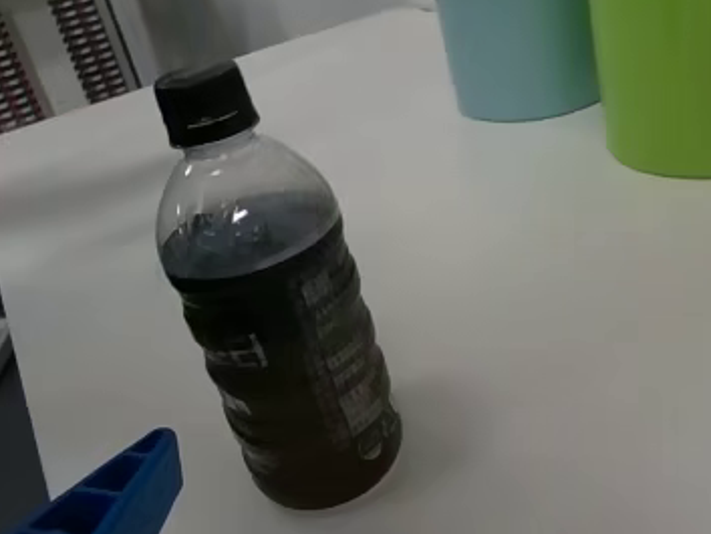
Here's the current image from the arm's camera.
the bottle at pixel x=256, y=256 breadth: 2.5in
the bottle at pixel x=256, y=256 z distance from camera: 10.9in
